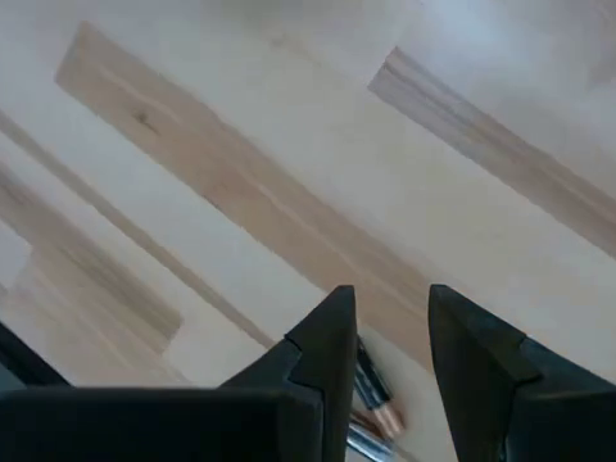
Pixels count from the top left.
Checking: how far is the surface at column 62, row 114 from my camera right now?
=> The depth at the surface at column 62, row 114 is 24.6 centimeters.
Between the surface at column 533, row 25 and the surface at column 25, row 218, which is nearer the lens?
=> Comparing how far the surface at column 25, row 218 and the surface at column 533, row 25 are from the camera, the nearer is the surface at column 533, row 25.
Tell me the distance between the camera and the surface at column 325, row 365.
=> The photo places the surface at column 325, row 365 at a depth of 6.7 centimeters.
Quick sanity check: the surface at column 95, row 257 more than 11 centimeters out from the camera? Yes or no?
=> Yes
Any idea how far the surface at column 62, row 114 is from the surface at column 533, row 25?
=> Measured point to point, the surface at column 62, row 114 and the surface at column 533, row 25 are 24.5 centimeters apart.
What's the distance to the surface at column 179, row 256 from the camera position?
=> The distance from the camera to the surface at column 179, row 256 is 23.1 centimeters.
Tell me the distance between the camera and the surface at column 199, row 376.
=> Judging by eye, the surface at column 199, row 376 is 23.3 centimeters from the camera.
